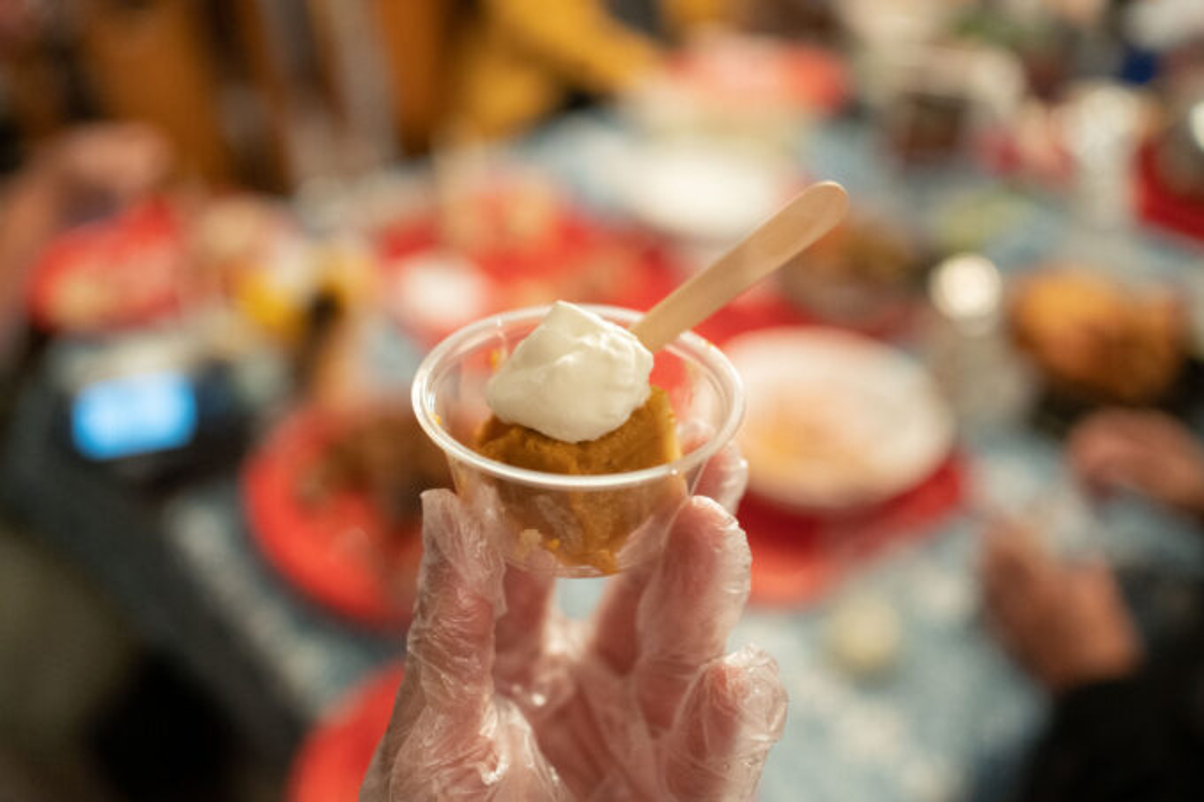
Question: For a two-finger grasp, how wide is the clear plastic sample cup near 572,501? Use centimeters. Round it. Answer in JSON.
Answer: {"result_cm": 5}

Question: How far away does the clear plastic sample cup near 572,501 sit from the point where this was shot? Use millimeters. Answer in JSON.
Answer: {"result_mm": 226}

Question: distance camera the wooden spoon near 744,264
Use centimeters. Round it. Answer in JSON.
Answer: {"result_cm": 24}

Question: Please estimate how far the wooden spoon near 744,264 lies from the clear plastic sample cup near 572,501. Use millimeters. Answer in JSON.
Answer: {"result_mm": 56}

